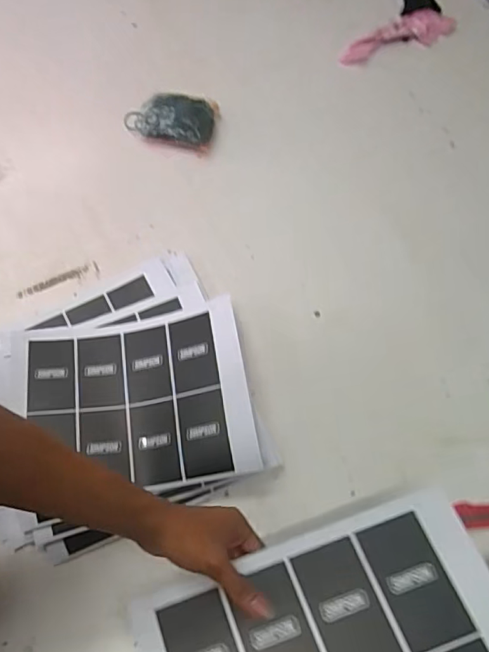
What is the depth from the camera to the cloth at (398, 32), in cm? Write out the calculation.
Edge pixels: (340, 57), (456, 26)
Physical size parallel to the image plane ≈ 21.9 cm
Size in the image = √((456 - 340)² + (57 - 26)²) = 120 px
Focal length ≈ 510 px
Distance = focal length · physical size / size in the image = 510 · 21.9 / 120 = 93.1 cm
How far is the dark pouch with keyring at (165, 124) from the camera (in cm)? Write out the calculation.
Edge pixels: (126, 114), (214, 131)
Physical size parallel to the image plane ≈ 15.4 cm
Size in the image = √((214 - 126)² + (131 - 114)²) = 90 px
Distance = focal length · physical size / size in the image = 510 · 15.4 / 90 = 87.3 cm
